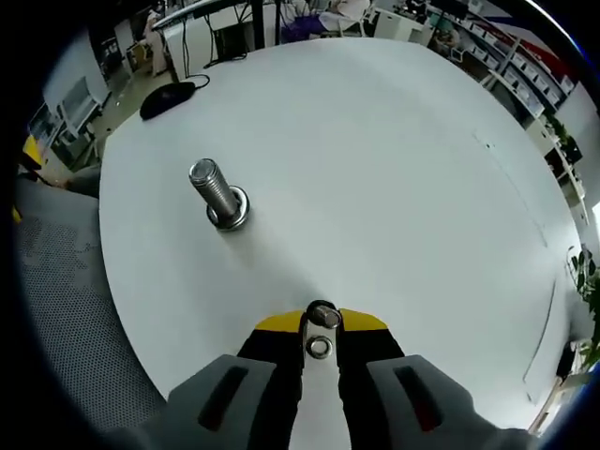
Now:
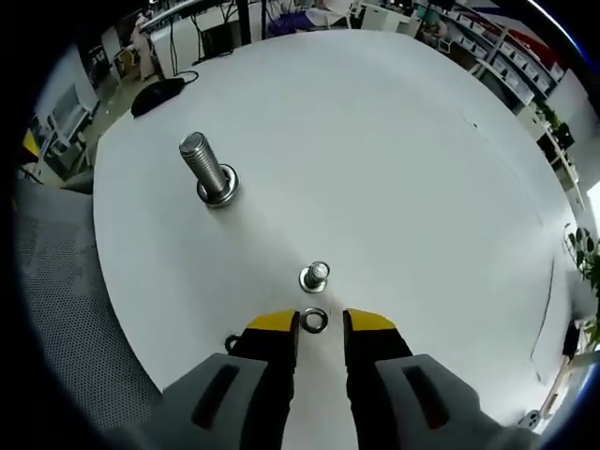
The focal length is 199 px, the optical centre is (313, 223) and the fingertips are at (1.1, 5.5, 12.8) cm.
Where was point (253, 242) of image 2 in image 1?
[265, 266]
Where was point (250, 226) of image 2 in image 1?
[262, 249]
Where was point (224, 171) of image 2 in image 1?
[235, 193]
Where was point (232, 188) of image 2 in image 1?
[244, 213]
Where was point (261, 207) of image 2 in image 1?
[273, 230]
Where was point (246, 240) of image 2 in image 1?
[257, 264]
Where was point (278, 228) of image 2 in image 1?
[290, 248]
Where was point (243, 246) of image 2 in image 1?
[254, 270]
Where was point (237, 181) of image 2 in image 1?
[249, 205]
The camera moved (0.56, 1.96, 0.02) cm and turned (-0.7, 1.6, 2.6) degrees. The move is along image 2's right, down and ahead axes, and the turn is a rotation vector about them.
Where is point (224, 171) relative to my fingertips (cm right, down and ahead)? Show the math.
Match in image 1: (235, 193)
Lens distortion: too large to triangulate
Depth by eye ≈ 14.8 cm
Right of the camera ≈ -7.4 cm
Down from the camera ≈ -4.3 cm
Offset = (right, down, depth) − fingertips = (-7.4, -4.3, 14.8) − (1.1, 5.5, 12.8) = (-8.5, -9.8, 2.0) cm
Between the fingers? no
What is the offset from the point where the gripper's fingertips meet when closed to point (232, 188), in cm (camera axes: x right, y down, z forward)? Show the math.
Match in image 1: (244, 213)
Lens distortion: small
Without the rotation = (244, 213) rotated by (0.7, -1.6, -2.6) degrees = (237, 214)
Parallax in y = 214 − 188 = 26 px
Pixels from centre = 214 − 223 = -9 px
Depth = (focal length × move down − pixels from centre × move ahead) ÷ parallax = (199 × 1.96 − (-9) × 0.02) ÷ 26 = (390.04 − (-0.18)) ÷ 26 = 390.22 ÷ 26 = 15.0 cm
Right of the camera ≈ -6.6 cm
Down from the camera ≈ -2.8 cm
Offset = (right, down, depth) − fingertips = (-6.6, -2.8, 15.0) − (1.1, 5.5, 12.8) = (-7.7, -8.3, 2.2) cm
Between the fingers? no
